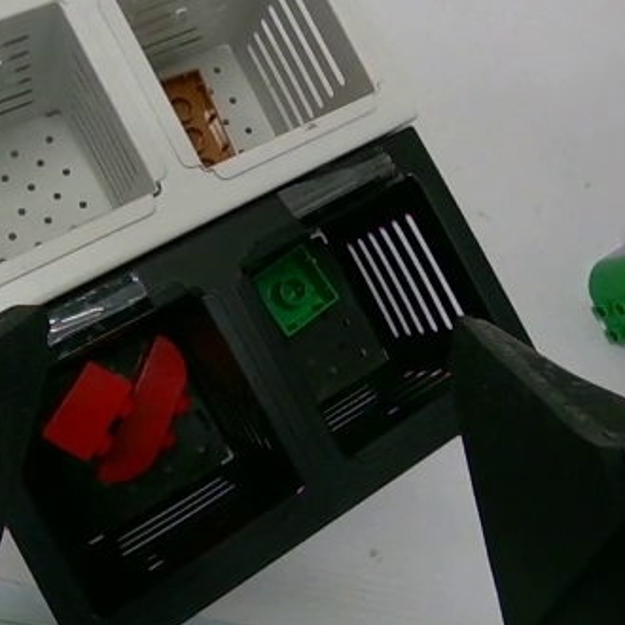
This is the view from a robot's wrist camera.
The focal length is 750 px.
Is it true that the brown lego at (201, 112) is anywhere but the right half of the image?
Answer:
yes
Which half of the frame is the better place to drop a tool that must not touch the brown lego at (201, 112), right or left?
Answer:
right
